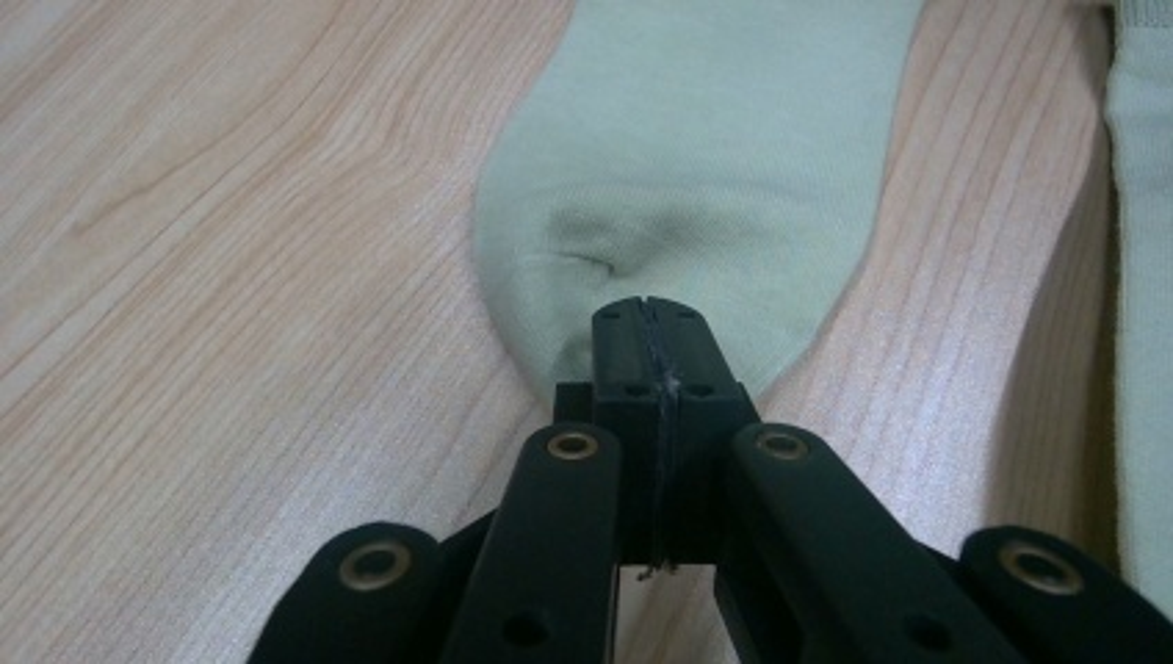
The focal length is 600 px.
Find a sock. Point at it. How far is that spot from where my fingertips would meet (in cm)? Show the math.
Where the fingertips would meet: at (637, 372), depth ~ 11.4 cm
Sock: at (681, 175), depth ~ 11.4 cm
Forward = object depth - fingertip depth = 11.4 - 11.4 = 0.0 cm
Right of the fingertips ~ 0.8 cm
Down from the fingertips ~ -3.7 cm
Distance = sqrt(forward**2 + right**2 + down**2) = sqrt(0.0**2 + 0.8**2 + (-3.7)**2) = 3.8 cm
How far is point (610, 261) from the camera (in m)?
0.107
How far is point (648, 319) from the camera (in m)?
0.093
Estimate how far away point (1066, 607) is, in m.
0.051
